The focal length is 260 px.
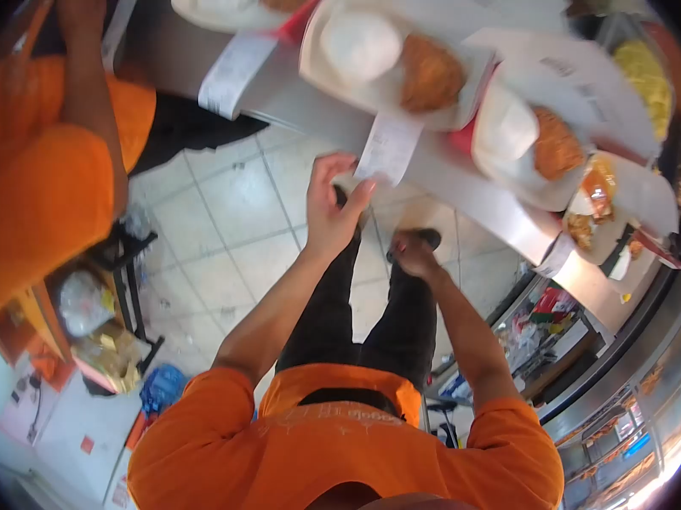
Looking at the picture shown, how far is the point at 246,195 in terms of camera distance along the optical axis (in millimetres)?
1168

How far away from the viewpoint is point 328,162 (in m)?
0.30

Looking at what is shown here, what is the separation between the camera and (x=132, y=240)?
3.921 feet

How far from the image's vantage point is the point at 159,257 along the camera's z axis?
4.491 ft

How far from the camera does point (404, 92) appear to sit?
0.23 m

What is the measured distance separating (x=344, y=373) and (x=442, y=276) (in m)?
0.28

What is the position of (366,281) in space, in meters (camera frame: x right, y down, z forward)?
(0.140, 0.140, 1.383)

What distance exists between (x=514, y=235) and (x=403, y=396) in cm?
38.3

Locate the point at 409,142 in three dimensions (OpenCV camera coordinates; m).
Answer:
(0.081, -0.131, 0.279)

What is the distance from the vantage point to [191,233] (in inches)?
50.21

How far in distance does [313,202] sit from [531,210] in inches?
12.41

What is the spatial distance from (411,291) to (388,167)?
468 mm

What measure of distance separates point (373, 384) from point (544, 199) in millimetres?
460

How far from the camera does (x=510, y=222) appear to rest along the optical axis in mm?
322

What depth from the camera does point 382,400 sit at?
1.394ft

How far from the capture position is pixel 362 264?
4.393ft

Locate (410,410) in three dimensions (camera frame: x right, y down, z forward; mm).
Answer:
(154, 335, 480)
